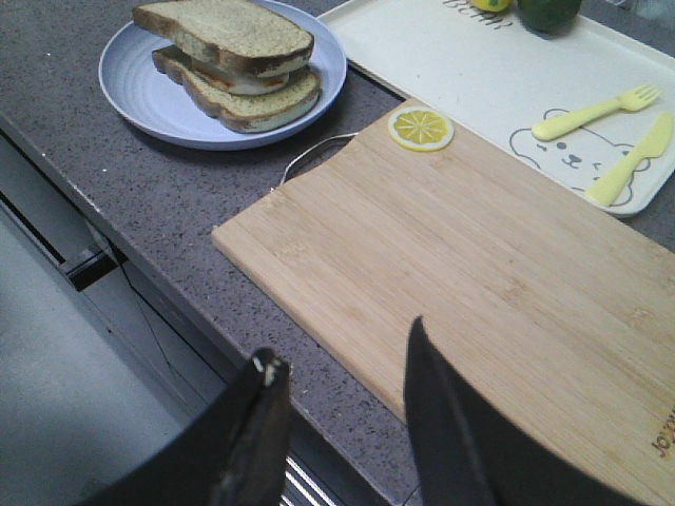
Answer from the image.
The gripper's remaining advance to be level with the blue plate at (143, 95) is 40.5 cm.
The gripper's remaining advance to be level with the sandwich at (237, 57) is 35.3 cm.
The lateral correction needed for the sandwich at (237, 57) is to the left.
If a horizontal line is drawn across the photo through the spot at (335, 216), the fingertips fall below it.
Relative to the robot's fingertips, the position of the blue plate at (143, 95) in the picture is higher.
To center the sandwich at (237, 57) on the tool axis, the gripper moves 8.5 cm to the left and 6.2 cm up.
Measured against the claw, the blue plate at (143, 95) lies left.
